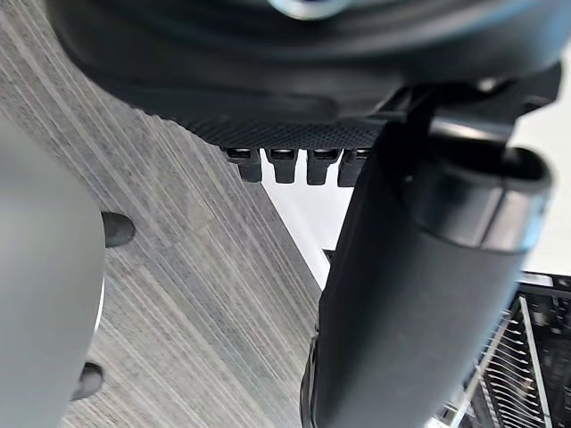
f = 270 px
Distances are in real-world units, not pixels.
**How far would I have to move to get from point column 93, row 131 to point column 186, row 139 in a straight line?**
6.5 inches

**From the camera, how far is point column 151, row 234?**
22.1 inches

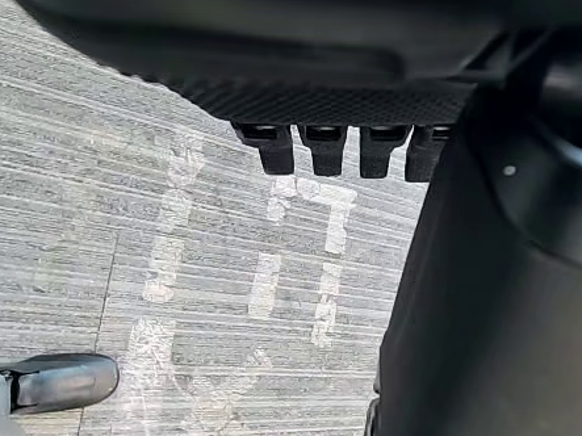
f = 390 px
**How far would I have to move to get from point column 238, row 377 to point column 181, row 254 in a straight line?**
8.4 inches

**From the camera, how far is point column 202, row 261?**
25.1 inches

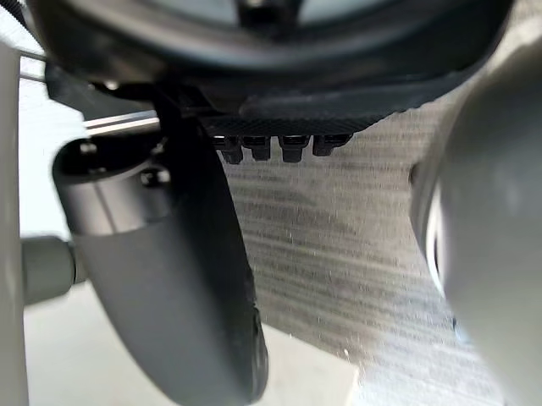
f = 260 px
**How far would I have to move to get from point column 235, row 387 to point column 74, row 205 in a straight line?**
2.3 inches

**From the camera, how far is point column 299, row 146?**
4.6 inches

